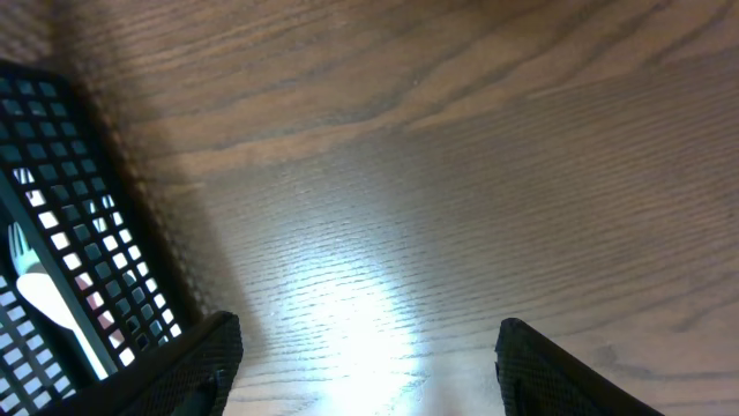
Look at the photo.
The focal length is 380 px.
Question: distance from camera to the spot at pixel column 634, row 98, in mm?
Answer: 222 mm

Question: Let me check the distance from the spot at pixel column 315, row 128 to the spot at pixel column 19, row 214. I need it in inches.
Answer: 6.2 in

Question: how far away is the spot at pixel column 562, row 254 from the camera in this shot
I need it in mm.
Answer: 249 mm

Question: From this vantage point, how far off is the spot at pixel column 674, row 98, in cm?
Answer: 22.1 cm

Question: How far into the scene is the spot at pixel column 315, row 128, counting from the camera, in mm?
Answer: 241 mm

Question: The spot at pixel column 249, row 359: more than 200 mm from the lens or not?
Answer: yes

